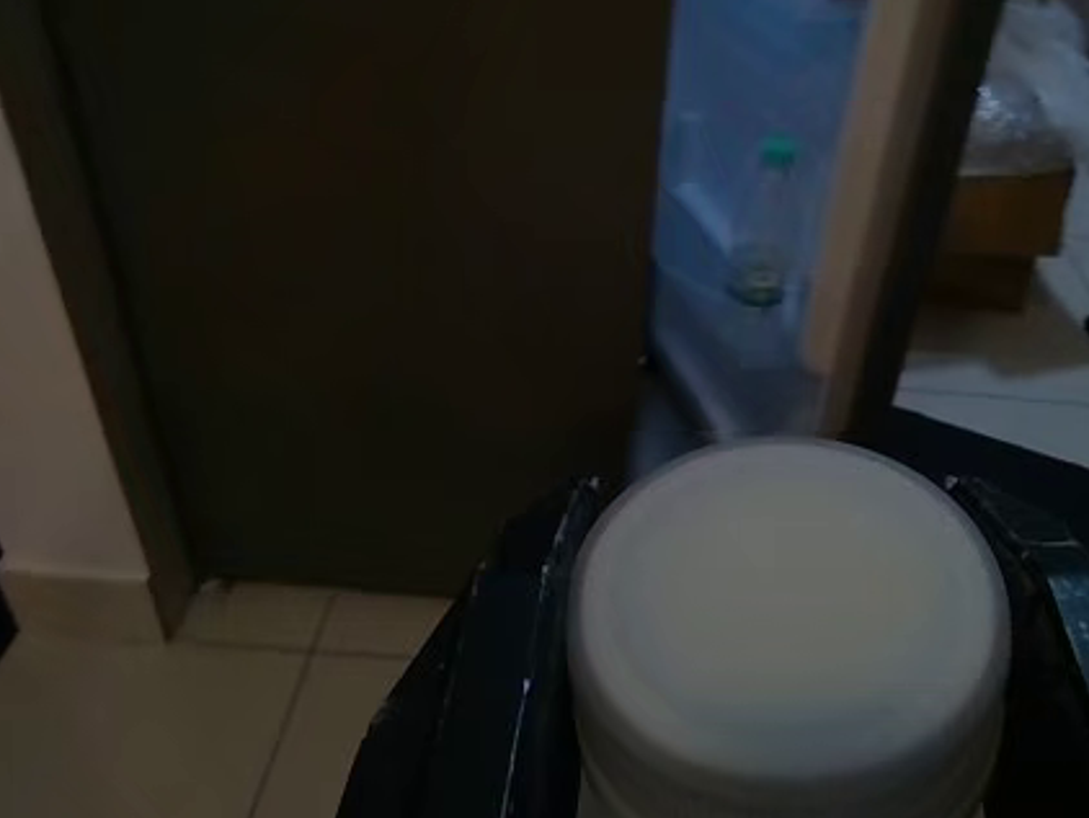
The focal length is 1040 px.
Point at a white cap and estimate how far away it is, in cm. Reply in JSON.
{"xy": [790, 607], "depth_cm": 7.9}
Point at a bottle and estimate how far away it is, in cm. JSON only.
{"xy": [762, 241], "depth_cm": 113.1}
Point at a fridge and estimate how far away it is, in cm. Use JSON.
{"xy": [865, 143], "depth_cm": 91.8}
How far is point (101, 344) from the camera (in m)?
0.901
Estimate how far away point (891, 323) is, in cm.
101.8
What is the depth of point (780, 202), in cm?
110.0
